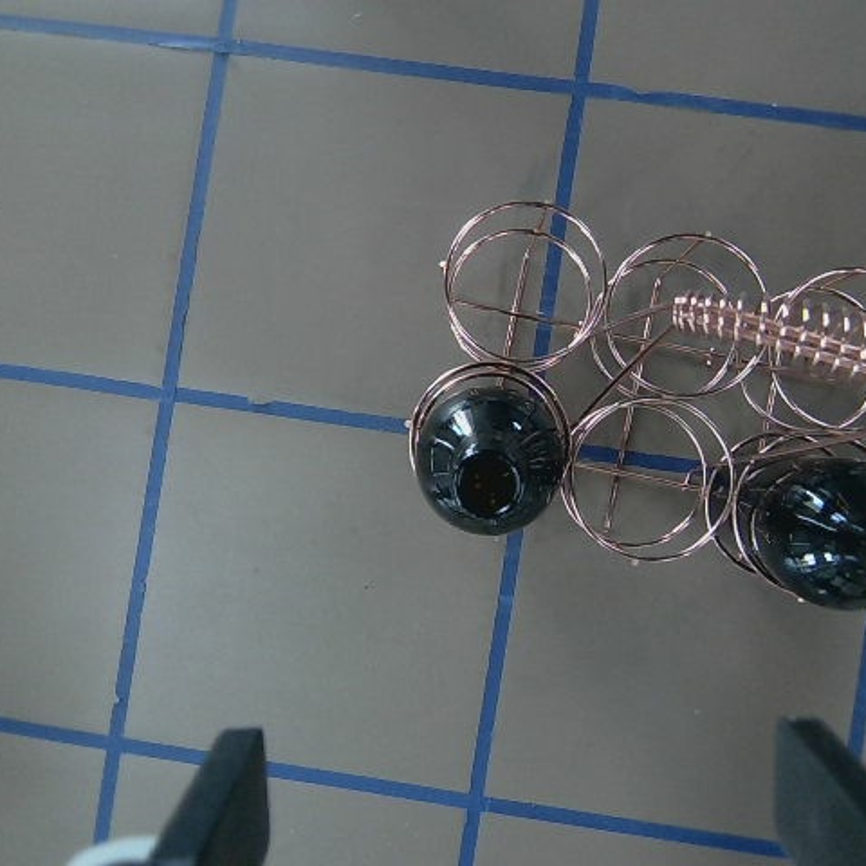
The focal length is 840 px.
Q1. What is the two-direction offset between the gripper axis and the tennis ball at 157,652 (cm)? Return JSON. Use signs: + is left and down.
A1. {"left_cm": null, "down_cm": null}

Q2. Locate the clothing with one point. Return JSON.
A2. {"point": null}

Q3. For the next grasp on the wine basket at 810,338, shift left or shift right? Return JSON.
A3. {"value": "right"}

